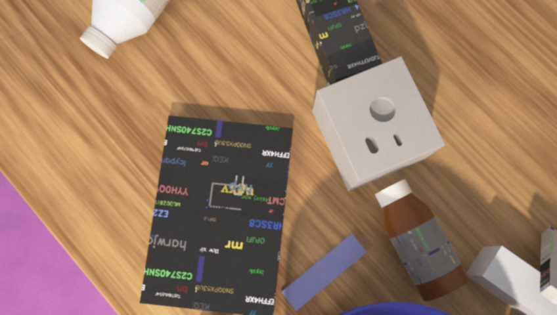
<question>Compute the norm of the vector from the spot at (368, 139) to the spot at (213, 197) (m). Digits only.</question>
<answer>0.148</answer>
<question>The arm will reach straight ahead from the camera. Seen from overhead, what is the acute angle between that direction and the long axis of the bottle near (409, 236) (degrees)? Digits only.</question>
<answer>26</answer>
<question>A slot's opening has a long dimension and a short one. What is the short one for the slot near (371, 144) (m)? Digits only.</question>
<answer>0.008</answer>
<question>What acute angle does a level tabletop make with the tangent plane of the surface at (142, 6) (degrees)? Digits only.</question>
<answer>52</answer>
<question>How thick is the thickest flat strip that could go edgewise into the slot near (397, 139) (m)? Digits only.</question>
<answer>0.004</answer>
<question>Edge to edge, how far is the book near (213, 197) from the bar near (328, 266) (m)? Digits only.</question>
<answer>0.005</answer>
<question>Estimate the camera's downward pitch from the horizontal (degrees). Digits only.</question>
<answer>79</answer>
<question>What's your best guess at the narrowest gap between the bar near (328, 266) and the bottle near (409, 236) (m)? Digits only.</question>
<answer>0.025</answer>
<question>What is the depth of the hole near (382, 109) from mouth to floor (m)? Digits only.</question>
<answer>0.006</answer>
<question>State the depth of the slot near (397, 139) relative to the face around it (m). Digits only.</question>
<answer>0.008</answer>
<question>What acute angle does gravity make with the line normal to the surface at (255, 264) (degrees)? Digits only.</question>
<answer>0</answer>
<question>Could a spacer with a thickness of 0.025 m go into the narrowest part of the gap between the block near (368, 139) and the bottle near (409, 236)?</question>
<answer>No</answer>
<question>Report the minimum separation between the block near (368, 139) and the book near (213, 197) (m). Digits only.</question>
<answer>0.025</answer>
